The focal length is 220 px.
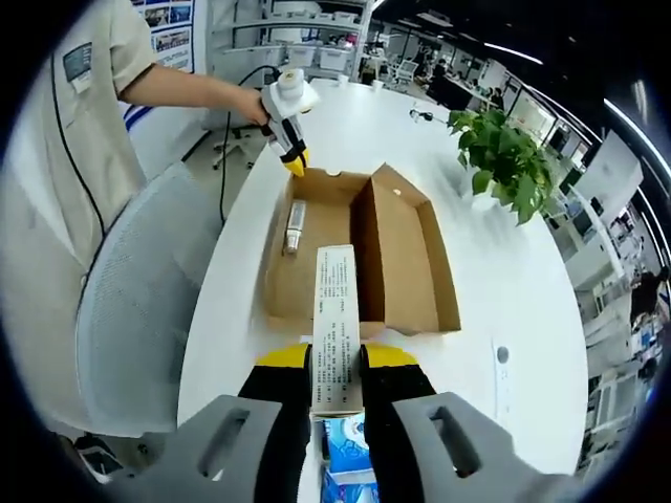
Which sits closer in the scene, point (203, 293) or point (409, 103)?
point (203, 293)

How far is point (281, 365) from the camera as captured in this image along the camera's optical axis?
8.7 cm

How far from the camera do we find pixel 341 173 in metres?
0.41

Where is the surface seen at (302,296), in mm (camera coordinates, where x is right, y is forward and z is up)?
(-55, 351, -79)

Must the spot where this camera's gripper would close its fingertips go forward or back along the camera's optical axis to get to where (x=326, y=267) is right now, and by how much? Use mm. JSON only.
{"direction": "forward", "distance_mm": 19}

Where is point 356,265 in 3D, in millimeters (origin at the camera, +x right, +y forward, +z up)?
(37, 399, -33)

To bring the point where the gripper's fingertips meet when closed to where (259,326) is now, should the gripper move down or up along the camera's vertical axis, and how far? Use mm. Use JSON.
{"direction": "down", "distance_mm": 67}

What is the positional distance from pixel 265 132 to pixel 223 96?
108 mm

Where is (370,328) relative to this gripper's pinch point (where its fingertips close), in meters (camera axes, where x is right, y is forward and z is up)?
(0.032, 0.136, -0.047)

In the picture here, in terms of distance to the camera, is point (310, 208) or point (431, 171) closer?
point (310, 208)

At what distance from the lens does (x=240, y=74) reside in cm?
124.8

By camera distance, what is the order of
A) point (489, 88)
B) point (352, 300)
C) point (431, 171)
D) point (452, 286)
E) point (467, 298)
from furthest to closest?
point (489, 88), point (431, 171), point (467, 298), point (452, 286), point (352, 300)

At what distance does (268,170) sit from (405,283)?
0.43m

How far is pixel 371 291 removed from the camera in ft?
1.04

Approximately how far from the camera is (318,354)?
11.0 cm

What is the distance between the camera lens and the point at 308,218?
1.457 feet

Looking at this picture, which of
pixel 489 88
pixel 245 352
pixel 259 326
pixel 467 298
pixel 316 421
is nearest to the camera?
pixel 316 421

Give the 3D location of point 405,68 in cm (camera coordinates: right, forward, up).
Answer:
(152.4, 353.9, 398.6)

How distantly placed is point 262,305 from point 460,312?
0.37 m

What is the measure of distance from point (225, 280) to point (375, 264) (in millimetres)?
252

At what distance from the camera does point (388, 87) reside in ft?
13.13

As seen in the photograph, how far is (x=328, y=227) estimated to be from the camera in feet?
1.44

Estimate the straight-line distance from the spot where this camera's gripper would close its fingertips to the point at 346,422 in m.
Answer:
0.19

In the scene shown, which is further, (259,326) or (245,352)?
(259,326)

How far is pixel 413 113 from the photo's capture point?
0.95 m

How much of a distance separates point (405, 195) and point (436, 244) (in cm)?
12.9

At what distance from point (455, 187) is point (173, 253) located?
30.12 inches
